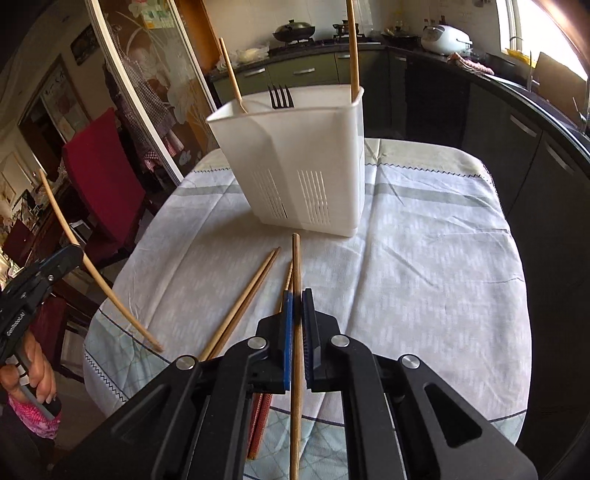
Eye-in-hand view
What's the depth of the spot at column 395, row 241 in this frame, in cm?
Around 24 cm.
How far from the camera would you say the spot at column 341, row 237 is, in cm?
Somewhere near 26 cm.
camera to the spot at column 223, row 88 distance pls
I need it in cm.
The camera is 127 cm from the spot at column 223, row 88.
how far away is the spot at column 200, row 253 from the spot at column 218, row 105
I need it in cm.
The distance is about 153 cm.
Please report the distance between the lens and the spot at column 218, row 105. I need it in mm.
Close to 1371 mm.
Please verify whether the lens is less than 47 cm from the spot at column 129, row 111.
no
